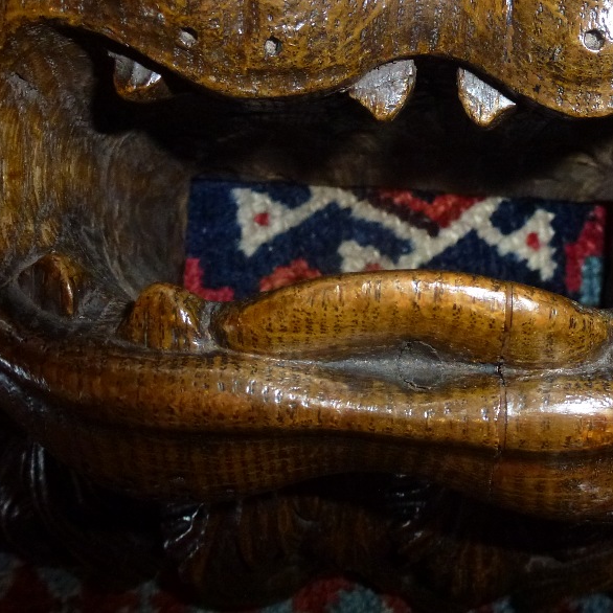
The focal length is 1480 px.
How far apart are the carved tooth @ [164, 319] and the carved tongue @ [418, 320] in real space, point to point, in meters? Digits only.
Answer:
0.056
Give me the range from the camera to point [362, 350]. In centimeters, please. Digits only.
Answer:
32.9
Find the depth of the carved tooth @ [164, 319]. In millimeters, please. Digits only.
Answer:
323
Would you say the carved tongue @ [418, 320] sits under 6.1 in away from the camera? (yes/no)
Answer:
no
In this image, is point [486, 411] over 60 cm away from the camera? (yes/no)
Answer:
no
